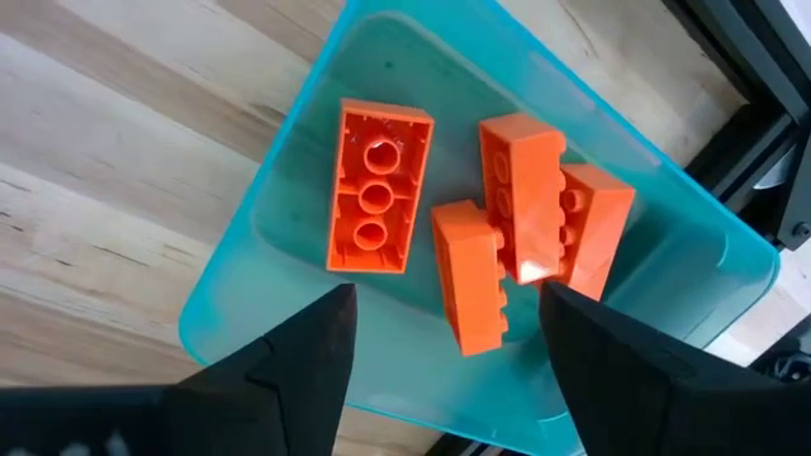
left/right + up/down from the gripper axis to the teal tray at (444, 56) right 0.1 centimeters / up 6.2 centimeters
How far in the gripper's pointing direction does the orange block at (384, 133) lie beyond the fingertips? 5.3 centimeters
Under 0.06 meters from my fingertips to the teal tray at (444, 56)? no
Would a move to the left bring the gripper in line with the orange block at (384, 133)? yes
